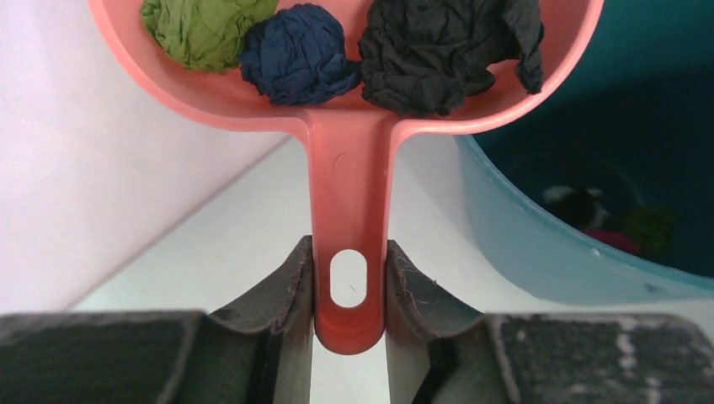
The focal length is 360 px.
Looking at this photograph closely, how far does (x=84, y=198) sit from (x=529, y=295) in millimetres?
503

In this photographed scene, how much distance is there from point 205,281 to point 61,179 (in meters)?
0.200

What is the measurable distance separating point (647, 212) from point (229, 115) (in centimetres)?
44.3

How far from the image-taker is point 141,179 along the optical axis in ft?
1.417

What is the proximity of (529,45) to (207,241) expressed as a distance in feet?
1.604

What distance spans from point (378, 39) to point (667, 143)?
15.73 inches

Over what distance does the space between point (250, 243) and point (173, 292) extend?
0.412ft

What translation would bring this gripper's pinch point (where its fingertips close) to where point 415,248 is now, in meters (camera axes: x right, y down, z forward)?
(0.069, 0.036, 0.281)

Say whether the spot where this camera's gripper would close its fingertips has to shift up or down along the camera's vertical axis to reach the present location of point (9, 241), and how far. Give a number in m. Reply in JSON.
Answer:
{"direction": "down", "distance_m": 0.024}

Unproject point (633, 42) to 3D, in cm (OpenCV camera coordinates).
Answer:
(24.8, -14.5, 32.3)

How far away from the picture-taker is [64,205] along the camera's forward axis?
39.8 cm

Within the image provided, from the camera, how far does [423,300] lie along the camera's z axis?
0.286 feet

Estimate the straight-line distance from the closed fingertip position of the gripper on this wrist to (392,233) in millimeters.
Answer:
297

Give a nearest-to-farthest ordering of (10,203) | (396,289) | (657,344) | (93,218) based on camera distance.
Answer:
(657,344) < (396,289) < (10,203) < (93,218)

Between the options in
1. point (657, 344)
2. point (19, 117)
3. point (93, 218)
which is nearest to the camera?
point (657, 344)

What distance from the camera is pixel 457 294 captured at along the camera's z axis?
401 millimetres

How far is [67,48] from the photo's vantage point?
0.298m

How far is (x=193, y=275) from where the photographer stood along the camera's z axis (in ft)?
1.611

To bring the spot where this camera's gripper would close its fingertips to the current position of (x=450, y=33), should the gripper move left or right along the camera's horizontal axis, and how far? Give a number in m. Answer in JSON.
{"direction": "right", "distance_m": 0.028}

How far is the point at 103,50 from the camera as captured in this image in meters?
0.314

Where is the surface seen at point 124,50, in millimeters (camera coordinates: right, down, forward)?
(-64, -42, 97)

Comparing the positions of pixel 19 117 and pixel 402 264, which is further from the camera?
pixel 19 117

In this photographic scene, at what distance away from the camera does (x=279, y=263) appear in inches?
18.38

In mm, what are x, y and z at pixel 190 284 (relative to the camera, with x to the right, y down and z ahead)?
(-228, 110, 488)

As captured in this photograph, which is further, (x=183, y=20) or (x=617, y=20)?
(x=617, y=20)

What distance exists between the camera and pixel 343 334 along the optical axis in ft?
0.409

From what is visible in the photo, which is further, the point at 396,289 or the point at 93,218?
the point at 93,218
